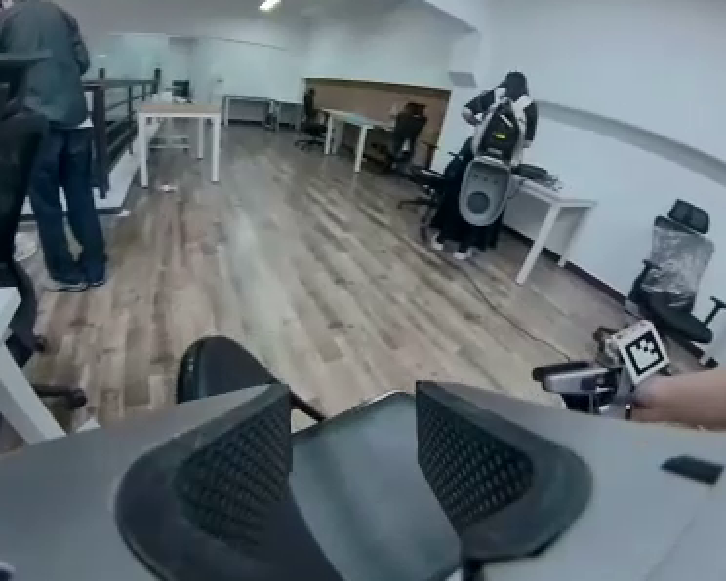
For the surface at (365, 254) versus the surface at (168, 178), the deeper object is the surface at (168, 178).
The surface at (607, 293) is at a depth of 2.4 m.
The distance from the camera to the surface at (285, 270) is 1.7 m.
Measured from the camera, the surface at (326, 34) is 4.7 m away.
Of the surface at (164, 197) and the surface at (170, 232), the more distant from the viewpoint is the surface at (164, 197).
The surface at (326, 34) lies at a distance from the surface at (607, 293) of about 6.6 m.
